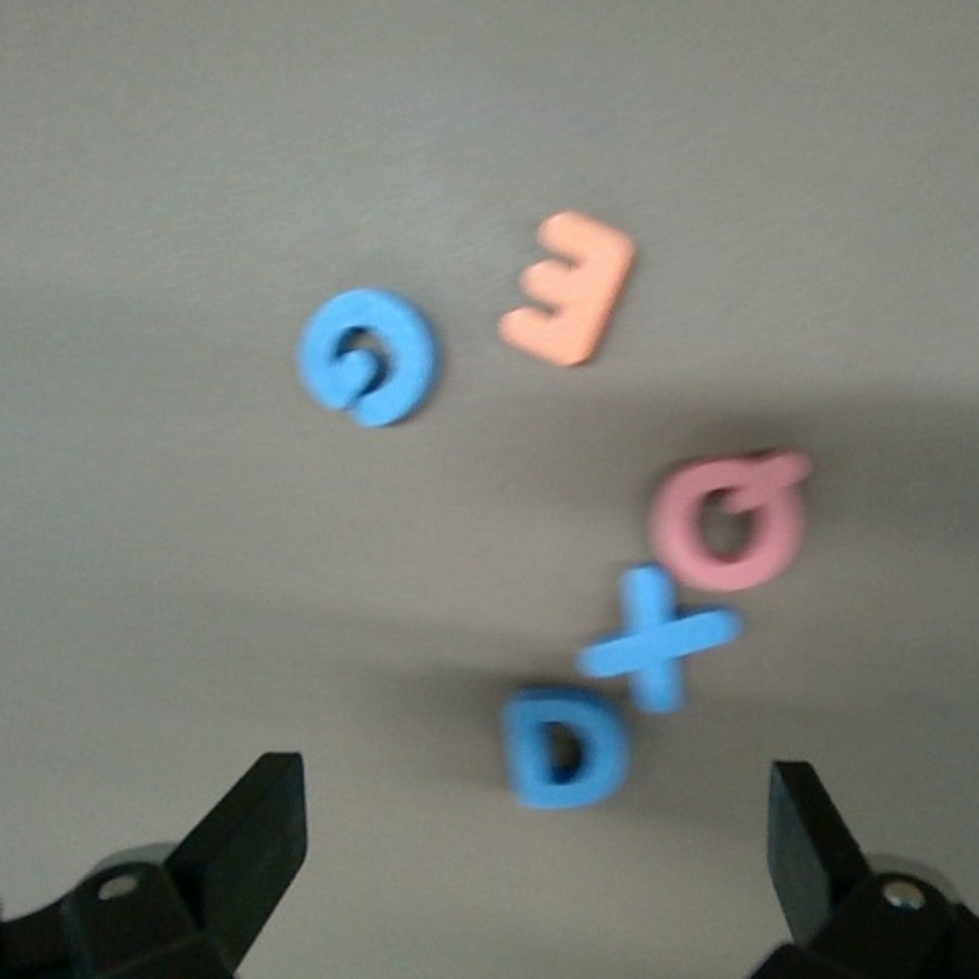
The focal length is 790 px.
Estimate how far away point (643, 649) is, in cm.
19.7
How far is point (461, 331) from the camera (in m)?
0.195
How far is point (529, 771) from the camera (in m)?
0.206
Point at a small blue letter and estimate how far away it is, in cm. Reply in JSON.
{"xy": [547, 786], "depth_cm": 20.6}
